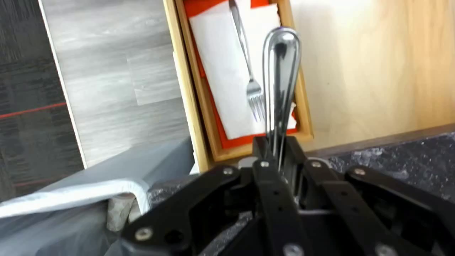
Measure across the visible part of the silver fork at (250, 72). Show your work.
Physical size ≈ 16.3 cm
Opposite edges: (240, 17), (259, 121)
Apparent size = √((259 − 240)² + (121 − 17)²) = 106 px
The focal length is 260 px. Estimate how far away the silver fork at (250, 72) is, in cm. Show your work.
Depth = focal length × physical size ÷ apparent size = 260 × 16.3 ÷ 106 = 40.0 cm
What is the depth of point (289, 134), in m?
0.42
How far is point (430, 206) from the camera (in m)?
0.10
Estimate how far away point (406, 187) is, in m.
0.11
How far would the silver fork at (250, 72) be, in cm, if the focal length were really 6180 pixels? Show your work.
Depth = focal length × physical size ÷ apparent size = 6180 × 16.3 ÷ 106 = 950.3 cm
